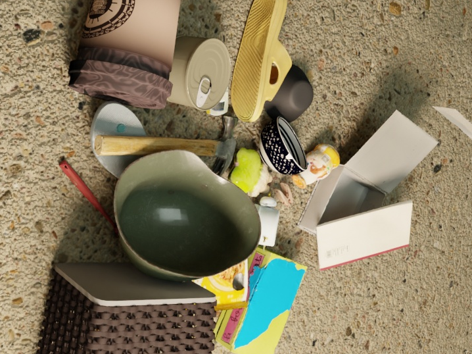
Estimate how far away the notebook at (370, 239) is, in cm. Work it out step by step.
Endpoints: (317, 248), (411, 222)
Real size ~ 21.2 cm
Apparent size = sqrt((411 - 317)**2 + (248 - 222)**2) = 98 px
Focal length ~ 600 px
Distance from the camera = focal length * real size / apparent size = 600 * 21.2 / 98 = 129.8 cm
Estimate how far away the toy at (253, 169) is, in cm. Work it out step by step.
Endpoints: (257, 151), (243, 191)
Real size ~ 8.5 cm
Apparent size = sqrt((257 - 243)**2 + (191 - 151)**2) = 42 px
Distance from the camera = focal length * real size / apparent size = 600 * 8.5 / 42 = 121.4 cm
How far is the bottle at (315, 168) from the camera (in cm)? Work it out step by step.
Endpoints: (294, 184), (335, 148)
Real size ~ 11.5 cm
Apparent size = sqrt((335 - 294)**2 + (184 - 148)**2) = 55 px
Distance from the camera = focal length * real size / apparent size = 600 * 11.5 / 55 = 125.5 cm
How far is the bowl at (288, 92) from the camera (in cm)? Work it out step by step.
Endpoints: (304, 72), (272, 118)
Real size ~ 11.5 cm
Apparent size = sqrt((304 - 272)**2 + (118 - 72)**2) = 56 px
Distance from the camera = focal length * real size / apparent size = 600 * 11.5 / 56 = 123.2 cm
